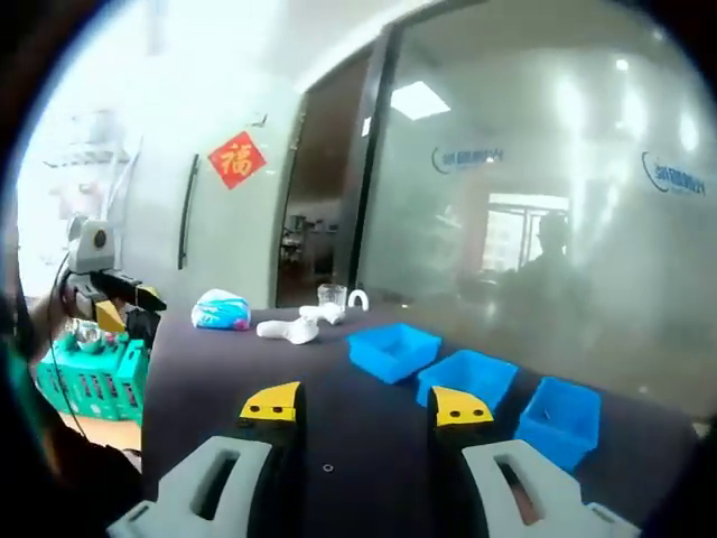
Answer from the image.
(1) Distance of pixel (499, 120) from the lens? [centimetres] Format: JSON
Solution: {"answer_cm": 49.2}
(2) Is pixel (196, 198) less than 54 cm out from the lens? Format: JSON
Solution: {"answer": false}
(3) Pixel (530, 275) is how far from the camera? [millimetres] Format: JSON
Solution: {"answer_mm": 472}
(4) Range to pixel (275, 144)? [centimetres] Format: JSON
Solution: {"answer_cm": 145.5}
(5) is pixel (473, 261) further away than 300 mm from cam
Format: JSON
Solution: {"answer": true}
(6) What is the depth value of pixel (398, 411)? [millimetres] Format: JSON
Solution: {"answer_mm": 290}
